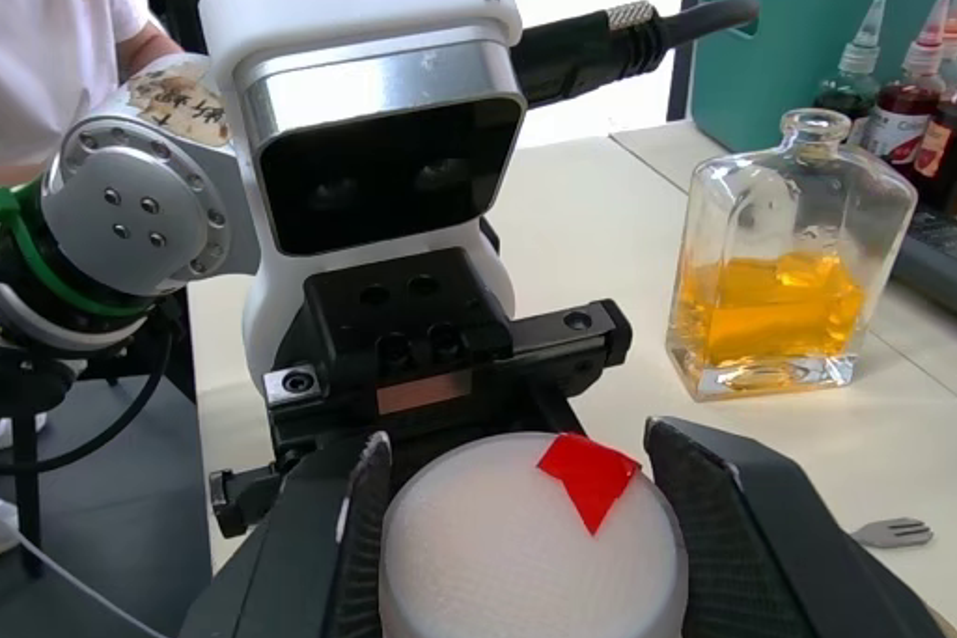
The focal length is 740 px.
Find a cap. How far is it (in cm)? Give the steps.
Pixel: (527, 564)
Edges: (381, 610), (681, 610)
Size in the image = 681 - 381 = 300 px
Actual size ~ 3.3 cm
Depth = focal length * actual size / size in the image = 740 * 3.3 / 300 = 8.1 cm
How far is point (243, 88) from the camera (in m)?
0.100
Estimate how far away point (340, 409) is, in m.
0.129
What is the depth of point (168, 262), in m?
0.225
